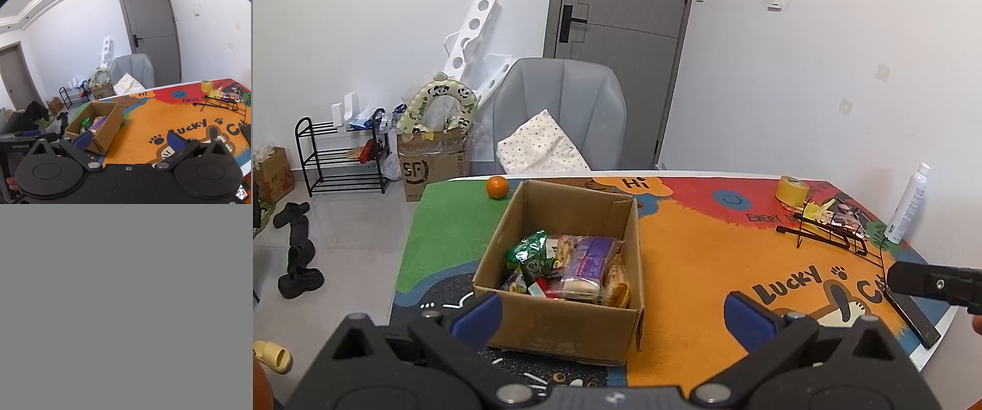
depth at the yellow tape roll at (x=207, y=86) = 560 mm
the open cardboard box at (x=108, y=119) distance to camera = 415 mm
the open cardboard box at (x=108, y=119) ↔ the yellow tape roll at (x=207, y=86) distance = 564 mm
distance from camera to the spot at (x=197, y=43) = 1171 mm
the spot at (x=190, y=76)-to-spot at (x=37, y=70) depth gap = 382 mm
